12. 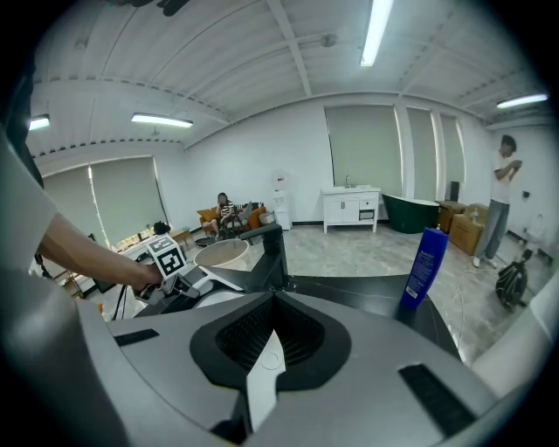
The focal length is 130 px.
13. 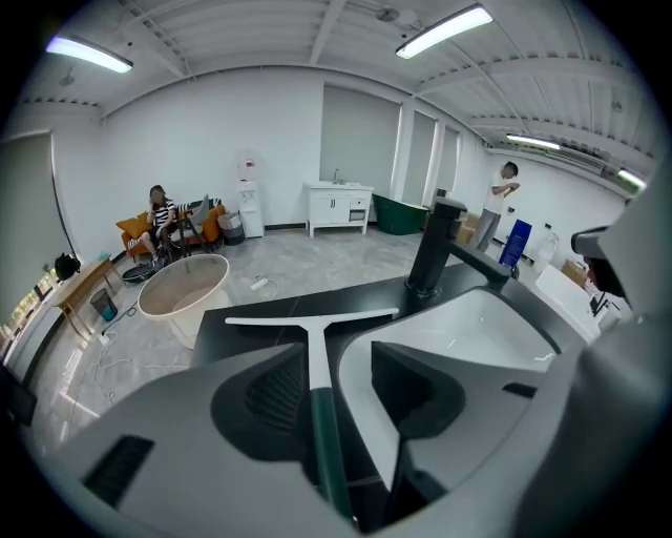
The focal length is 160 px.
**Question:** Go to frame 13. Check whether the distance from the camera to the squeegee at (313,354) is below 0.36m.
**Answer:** Yes

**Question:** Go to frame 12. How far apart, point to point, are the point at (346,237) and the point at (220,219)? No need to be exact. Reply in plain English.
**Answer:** The distance is about 2.6m.

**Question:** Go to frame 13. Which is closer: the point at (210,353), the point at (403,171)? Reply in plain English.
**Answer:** The point at (210,353), it seems.

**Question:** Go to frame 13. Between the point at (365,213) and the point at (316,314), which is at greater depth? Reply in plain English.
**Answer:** The farther one is the point at (365,213).

